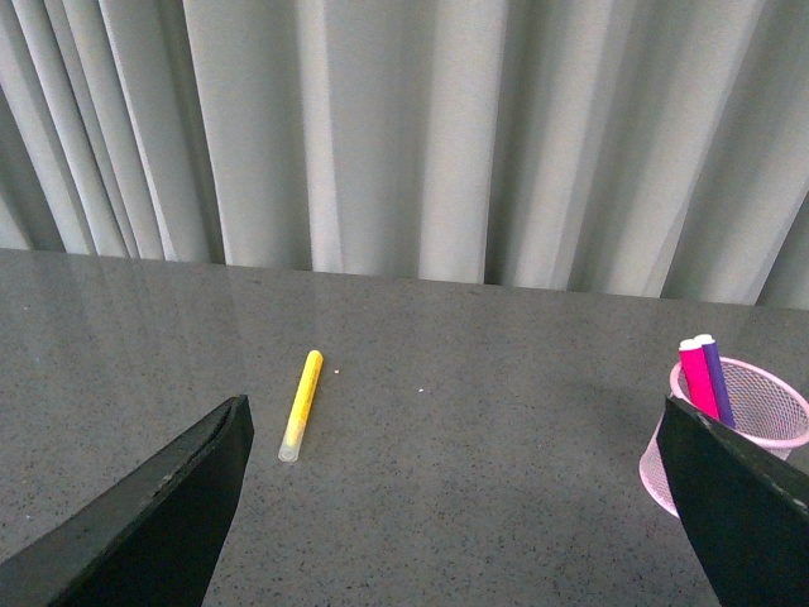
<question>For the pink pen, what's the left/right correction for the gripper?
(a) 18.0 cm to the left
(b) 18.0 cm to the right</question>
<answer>b</answer>
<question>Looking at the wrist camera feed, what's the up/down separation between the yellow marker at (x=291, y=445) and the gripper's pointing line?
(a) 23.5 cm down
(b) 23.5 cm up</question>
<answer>a</answer>
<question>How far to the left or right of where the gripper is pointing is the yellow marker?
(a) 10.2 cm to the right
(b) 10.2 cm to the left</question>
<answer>b</answer>
